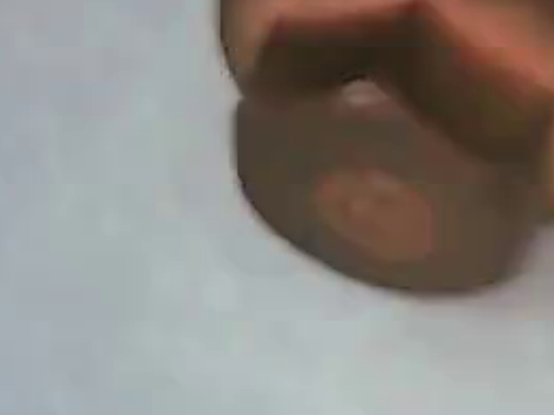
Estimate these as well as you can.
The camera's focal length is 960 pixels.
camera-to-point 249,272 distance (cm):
13.8
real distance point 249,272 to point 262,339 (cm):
1.1
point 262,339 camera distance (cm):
14.2
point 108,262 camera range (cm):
13.4
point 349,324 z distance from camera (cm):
14.3
